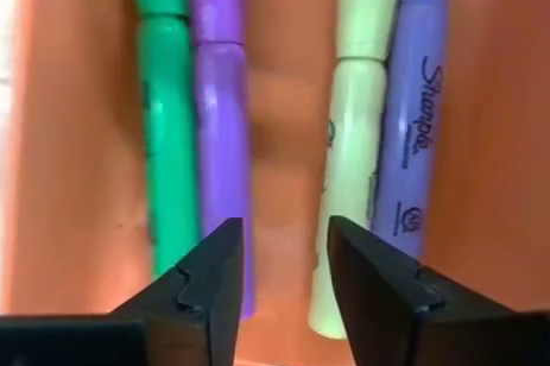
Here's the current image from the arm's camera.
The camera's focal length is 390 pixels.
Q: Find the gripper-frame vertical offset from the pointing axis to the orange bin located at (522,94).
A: up by 0.036 metres
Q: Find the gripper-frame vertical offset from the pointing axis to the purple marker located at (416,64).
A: up by 0.043 metres
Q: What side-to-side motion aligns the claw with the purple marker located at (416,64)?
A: right by 0.040 metres
